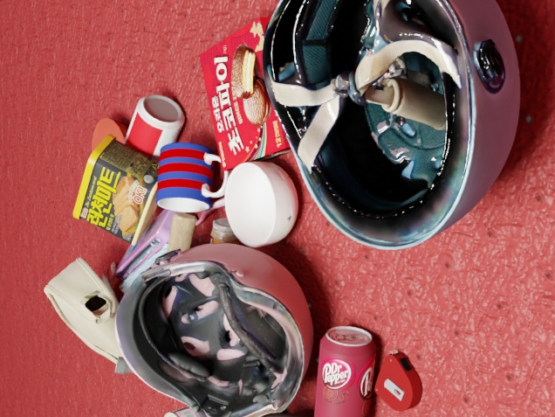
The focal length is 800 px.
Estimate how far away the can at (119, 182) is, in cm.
115.4
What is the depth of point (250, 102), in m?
0.968
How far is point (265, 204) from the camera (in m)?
0.960
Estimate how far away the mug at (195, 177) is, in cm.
107.5
